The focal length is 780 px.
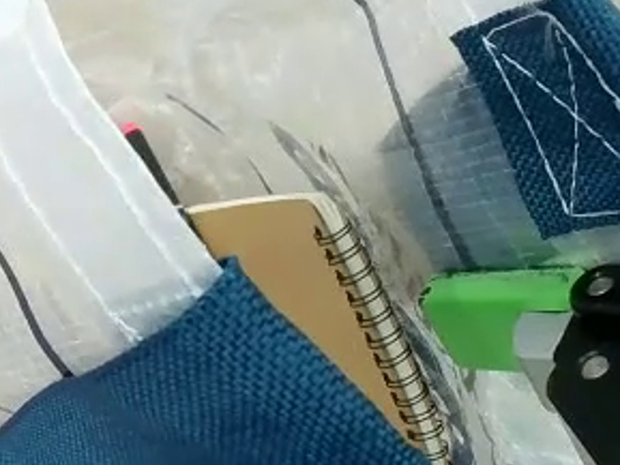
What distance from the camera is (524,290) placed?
0.140 m

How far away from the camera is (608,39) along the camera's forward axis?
0.119 m

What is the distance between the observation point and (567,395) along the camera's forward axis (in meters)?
0.113

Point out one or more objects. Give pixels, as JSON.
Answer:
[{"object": "navy handle", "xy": [204, 416]}, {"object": "spiral notebook", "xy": [365, 384]}]

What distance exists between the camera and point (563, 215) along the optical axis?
5.29 inches

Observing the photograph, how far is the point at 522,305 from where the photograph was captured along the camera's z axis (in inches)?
5.50

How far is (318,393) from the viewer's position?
9.4 centimetres

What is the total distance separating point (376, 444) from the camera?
0.324ft

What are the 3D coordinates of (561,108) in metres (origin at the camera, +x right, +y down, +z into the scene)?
(0.043, -0.022, 0.129)

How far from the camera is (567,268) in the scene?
137 mm
